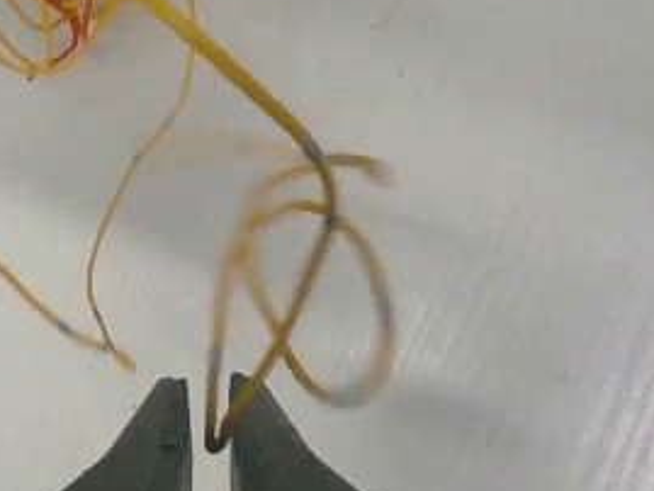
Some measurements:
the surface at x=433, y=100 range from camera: 0.284 m
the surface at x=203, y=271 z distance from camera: 0.291 m
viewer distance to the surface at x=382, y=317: 0.279 m
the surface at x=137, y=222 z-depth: 0.298 m
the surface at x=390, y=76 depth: 0.288 m
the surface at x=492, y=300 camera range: 0.273 m
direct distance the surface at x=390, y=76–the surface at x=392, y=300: 0.067 m
